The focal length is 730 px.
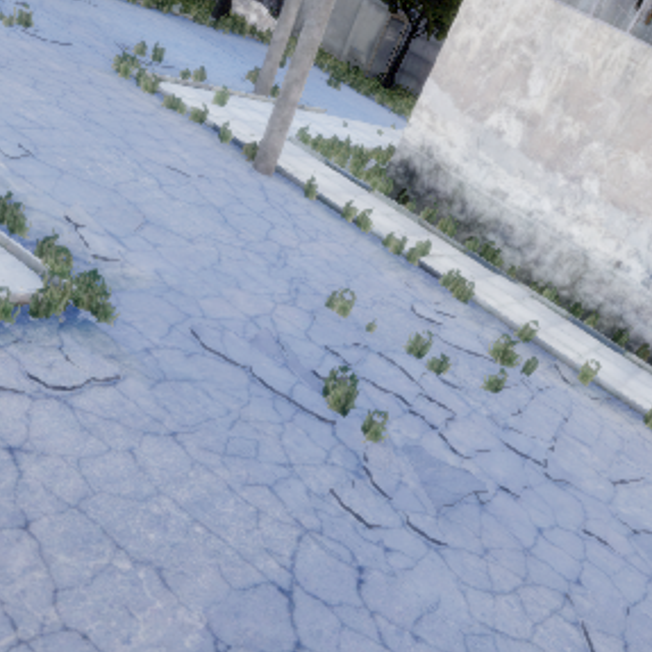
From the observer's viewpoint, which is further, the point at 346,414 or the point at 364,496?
the point at 346,414

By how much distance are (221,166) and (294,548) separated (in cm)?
1124

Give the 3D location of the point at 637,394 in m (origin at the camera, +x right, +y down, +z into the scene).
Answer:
(6.31, 1.50, 14.82)

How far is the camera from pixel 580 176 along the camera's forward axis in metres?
17.8

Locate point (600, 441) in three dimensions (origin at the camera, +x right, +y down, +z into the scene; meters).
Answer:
(4.45, 1.95, 11.65)

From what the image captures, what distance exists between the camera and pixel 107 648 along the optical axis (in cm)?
466

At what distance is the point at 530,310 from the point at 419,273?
3.05 metres

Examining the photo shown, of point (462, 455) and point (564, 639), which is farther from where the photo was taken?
point (462, 455)

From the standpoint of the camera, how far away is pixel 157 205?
12590mm

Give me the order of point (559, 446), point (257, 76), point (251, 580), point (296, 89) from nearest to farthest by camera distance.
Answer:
1. point (251, 580)
2. point (559, 446)
3. point (296, 89)
4. point (257, 76)

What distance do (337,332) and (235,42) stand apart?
2497cm

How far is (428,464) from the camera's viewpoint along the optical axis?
8.62 meters

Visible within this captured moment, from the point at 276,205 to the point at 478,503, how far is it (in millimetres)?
8732

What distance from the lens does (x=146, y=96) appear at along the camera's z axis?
18592 millimetres

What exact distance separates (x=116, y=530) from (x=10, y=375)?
2.13 metres

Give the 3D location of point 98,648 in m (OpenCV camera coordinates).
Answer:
(-1.56, 2.22, 4.63)

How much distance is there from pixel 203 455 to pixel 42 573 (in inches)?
89.8

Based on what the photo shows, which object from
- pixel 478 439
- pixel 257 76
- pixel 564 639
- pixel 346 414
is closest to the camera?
pixel 564 639

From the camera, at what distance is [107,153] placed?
13816 mm

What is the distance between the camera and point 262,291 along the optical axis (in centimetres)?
1128

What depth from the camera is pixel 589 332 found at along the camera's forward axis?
17.2 metres

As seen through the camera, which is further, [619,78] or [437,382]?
[619,78]

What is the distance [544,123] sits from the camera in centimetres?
1812
